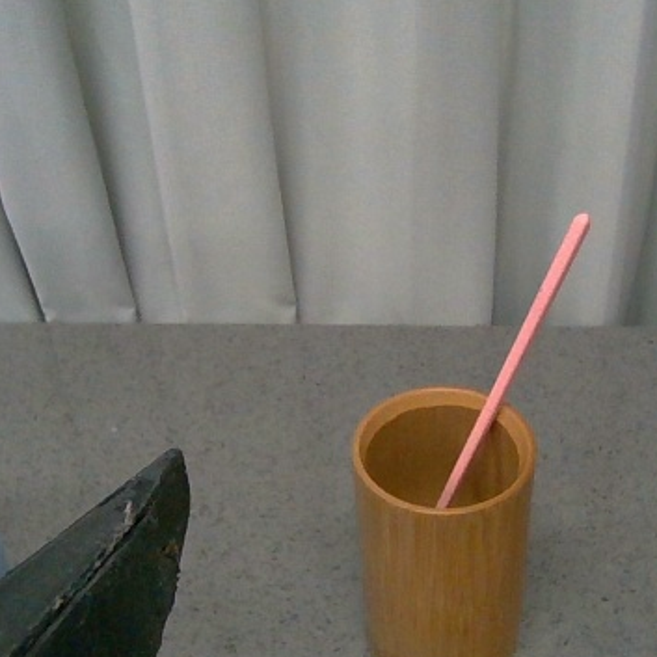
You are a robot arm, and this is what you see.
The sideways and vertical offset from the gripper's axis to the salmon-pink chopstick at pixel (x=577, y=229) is 6.1 cm right and 6.3 cm down.
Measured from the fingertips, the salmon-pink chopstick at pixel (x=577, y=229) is 23.4 cm away.
